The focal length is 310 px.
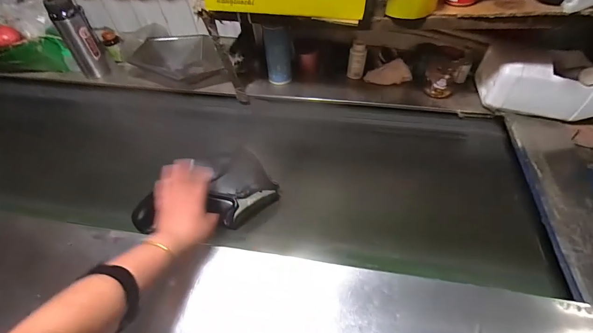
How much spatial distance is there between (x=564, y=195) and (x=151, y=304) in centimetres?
85.3

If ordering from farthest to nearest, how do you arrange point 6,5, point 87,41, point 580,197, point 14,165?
point 14,165 > point 6,5 > point 87,41 > point 580,197

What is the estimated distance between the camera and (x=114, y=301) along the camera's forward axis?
1.204 ft

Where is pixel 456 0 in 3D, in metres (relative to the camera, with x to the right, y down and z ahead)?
(0.320, -0.333, 0.628)

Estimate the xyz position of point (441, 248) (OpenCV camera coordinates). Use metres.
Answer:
(0.353, 0.201, 0.765)

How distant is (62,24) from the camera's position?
903 mm

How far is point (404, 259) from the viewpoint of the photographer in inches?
31.89

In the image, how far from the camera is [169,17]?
3.409 ft

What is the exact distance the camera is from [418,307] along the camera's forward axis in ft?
1.697

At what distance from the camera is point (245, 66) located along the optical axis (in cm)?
96.5

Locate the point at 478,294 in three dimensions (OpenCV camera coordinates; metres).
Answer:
(0.302, 0.212, 0.520)

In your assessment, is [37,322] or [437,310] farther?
[437,310]

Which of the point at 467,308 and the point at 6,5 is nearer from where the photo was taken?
the point at 467,308

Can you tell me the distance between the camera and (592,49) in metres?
0.867

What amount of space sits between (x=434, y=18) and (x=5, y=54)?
50.77 inches

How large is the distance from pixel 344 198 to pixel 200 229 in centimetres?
47.7

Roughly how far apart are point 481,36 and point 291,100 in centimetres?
54.0

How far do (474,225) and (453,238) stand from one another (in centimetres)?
5.8

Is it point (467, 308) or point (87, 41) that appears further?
point (87, 41)

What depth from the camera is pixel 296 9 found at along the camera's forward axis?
2.114ft

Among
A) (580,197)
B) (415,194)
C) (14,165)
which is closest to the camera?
(580,197)

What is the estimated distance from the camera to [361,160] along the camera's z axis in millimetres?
906

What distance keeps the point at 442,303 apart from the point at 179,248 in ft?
1.429
